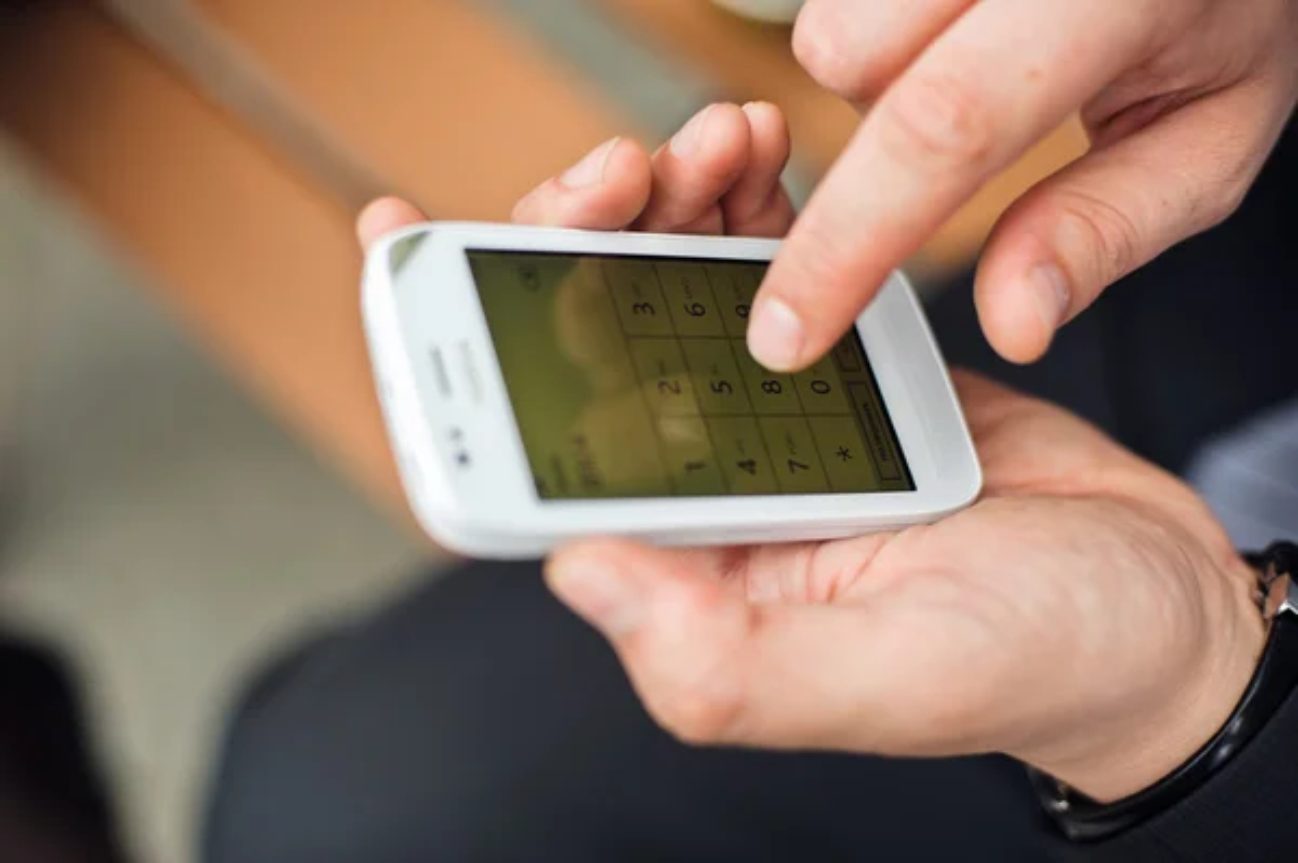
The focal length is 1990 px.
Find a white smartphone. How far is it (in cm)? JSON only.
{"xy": [645, 396], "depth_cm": 37.4}
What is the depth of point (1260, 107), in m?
0.384
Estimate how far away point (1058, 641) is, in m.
0.338
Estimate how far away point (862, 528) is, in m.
0.378
